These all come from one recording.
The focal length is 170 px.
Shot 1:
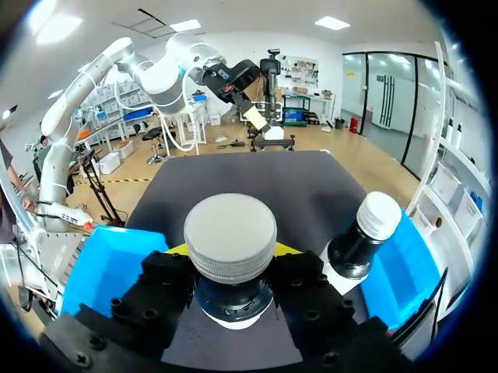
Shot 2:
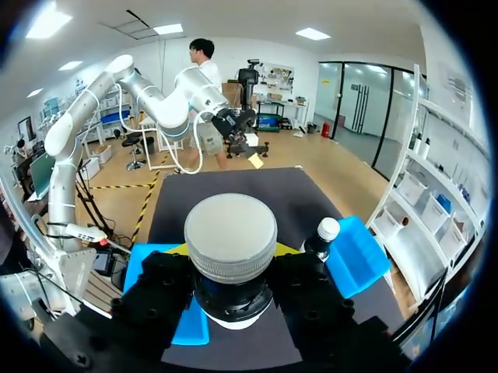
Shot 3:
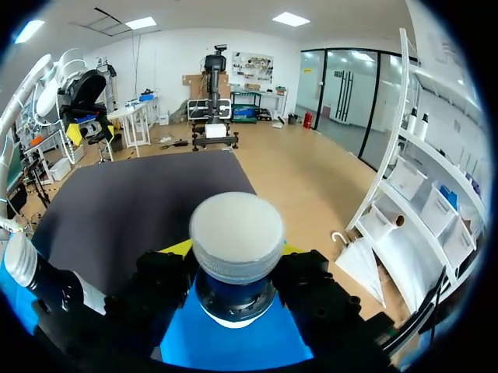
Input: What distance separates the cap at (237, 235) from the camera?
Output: Maybe 0.07 m.
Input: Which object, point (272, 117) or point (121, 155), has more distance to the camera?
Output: Looks like point (272, 117).
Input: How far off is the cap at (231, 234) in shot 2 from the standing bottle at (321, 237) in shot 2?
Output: 0.25 m or so.
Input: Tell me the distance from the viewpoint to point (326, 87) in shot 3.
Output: It's roughly 2.99 m from the lens.
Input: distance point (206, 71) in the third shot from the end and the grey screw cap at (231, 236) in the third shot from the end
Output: About 0.35 m apart.
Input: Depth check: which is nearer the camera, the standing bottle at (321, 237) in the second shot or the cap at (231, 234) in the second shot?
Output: Pretty sure it's the cap.
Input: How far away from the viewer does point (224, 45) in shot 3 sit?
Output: Roughly 1.69 m.
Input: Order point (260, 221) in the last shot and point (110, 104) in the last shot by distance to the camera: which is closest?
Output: Point (260, 221) in the last shot.
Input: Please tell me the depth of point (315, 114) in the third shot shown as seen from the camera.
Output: Around 3.59 m.
